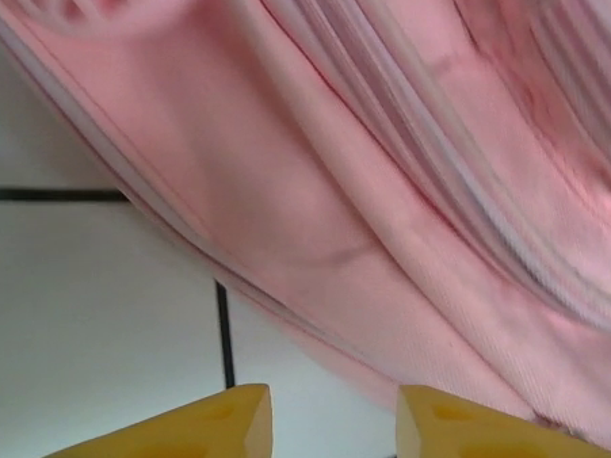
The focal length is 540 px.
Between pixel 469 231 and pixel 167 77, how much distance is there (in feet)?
0.24

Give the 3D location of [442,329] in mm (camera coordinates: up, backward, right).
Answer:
(-23, -123, 32)

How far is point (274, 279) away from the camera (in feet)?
0.42

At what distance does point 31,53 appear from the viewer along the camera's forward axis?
0.11 metres

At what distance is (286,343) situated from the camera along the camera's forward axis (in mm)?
182

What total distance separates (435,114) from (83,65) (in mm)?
73

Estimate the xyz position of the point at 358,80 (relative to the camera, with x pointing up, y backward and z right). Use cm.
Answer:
(2.7, -9.6, 1.0)

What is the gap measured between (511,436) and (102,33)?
0.327 ft

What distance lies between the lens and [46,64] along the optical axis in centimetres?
10.9

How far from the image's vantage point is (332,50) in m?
0.09

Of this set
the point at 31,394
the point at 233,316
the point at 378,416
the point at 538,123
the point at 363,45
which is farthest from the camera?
the point at 378,416

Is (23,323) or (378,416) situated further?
(378,416)

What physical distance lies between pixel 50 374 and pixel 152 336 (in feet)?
0.09

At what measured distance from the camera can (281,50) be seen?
96 millimetres

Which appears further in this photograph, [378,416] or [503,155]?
[378,416]

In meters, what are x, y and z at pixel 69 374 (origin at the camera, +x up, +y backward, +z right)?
(-0.038, -0.142, -0.061)

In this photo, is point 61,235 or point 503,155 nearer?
point 503,155

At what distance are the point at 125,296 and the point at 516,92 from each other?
115mm

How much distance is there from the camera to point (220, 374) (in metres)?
0.17

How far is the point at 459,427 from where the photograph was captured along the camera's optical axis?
74 millimetres

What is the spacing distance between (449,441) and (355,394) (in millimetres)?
127

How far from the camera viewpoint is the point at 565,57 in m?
0.10

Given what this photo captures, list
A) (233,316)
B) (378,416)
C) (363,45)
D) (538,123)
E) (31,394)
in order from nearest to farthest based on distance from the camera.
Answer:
(363,45), (538,123), (31,394), (233,316), (378,416)
